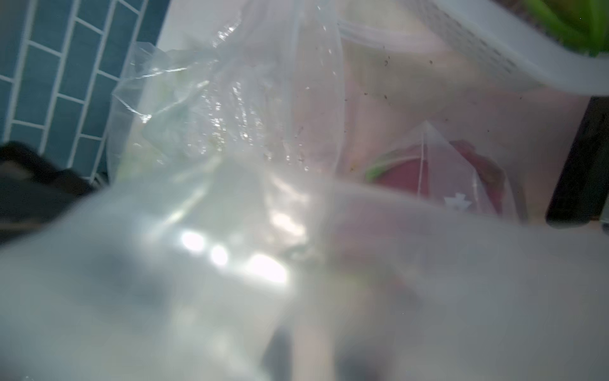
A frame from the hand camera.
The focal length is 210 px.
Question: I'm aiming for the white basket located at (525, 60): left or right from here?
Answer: right

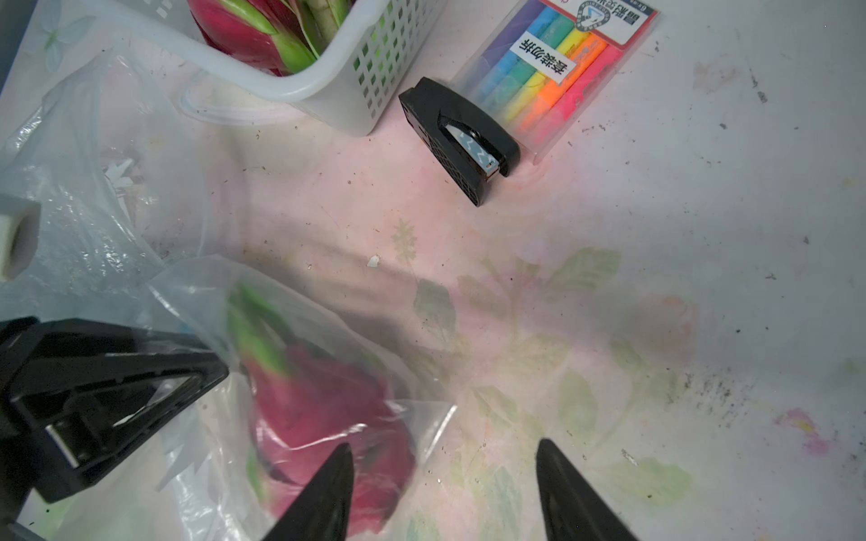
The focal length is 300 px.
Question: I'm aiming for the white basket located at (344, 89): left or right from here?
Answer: left

